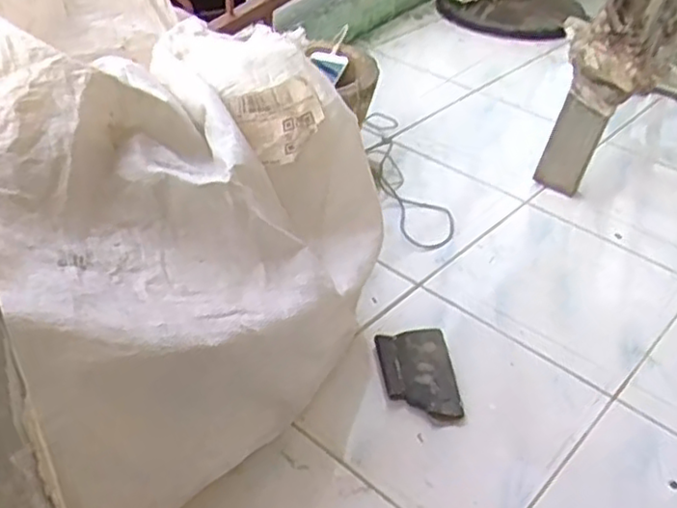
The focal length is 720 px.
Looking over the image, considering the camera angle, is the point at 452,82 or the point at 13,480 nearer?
the point at 13,480

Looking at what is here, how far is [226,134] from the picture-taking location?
772mm

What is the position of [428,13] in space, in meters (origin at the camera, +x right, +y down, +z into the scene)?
(0.220, -0.586, 1.758)

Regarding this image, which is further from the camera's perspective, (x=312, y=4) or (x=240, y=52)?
(x=312, y=4)

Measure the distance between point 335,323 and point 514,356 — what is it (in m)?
0.280

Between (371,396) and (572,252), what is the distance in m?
0.441

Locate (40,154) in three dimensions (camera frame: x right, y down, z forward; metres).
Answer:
(-0.288, -0.096, 0.703)

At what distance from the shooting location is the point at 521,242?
3.706ft

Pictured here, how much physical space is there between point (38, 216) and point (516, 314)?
633mm

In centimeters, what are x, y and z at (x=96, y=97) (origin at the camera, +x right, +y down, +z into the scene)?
(-24.3, -15.7, 73.1)

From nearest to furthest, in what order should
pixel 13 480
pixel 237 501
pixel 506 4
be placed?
1. pixel 13 480
2. pixel 237 501
3. pixel 506 4

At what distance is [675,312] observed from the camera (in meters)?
1.008

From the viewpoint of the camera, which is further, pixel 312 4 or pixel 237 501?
pixel 312 4

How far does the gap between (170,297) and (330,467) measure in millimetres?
264

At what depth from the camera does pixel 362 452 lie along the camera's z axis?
79.1 centimetres

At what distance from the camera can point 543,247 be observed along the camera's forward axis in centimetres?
111.4

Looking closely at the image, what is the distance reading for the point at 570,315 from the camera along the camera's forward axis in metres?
0.985

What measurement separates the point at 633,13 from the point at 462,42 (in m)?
0.765

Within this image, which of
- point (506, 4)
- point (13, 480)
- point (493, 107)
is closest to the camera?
point (13, 480)

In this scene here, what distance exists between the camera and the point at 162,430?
2.082 ft

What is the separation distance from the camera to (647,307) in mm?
1002

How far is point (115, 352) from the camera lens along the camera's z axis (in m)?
0.599

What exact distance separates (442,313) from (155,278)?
42.1cm
